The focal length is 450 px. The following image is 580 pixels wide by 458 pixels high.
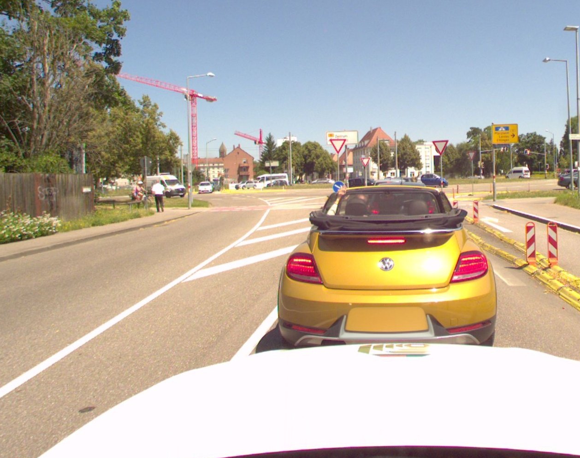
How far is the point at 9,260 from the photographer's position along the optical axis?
12285 millimetres

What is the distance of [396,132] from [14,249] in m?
66.9

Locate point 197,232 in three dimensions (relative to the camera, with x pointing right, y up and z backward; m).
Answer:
(-2.73, -0.04, -15.48)

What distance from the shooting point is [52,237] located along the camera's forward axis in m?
15.9

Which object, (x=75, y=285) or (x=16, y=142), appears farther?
(x=16, y=142)

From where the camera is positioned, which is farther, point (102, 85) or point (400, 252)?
point (102, 85)

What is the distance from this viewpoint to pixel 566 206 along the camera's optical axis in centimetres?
1624

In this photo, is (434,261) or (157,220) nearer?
(434,261)

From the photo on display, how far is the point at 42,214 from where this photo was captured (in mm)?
17711

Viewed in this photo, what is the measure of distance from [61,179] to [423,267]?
17998 mm

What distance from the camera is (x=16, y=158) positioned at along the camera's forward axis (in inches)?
703

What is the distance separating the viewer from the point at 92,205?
20.8 m

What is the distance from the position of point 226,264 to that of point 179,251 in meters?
2.70

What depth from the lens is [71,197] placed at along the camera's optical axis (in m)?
19.3

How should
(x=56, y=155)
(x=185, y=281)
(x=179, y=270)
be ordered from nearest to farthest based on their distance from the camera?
(x=185, y=281)
(x=179, y=270)
(x=56, y=155)

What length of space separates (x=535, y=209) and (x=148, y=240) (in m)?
13.7

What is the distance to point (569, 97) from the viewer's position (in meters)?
27.9

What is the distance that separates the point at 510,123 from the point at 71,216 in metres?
21.4

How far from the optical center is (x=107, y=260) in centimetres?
1082

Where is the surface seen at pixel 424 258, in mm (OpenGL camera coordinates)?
(1059, -228, -3345)

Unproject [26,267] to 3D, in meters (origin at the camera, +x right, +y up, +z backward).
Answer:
(-5.12, -0.67, -10.71)

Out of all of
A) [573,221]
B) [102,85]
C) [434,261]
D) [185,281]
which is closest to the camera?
[434,261]

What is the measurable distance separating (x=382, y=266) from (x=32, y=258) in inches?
433
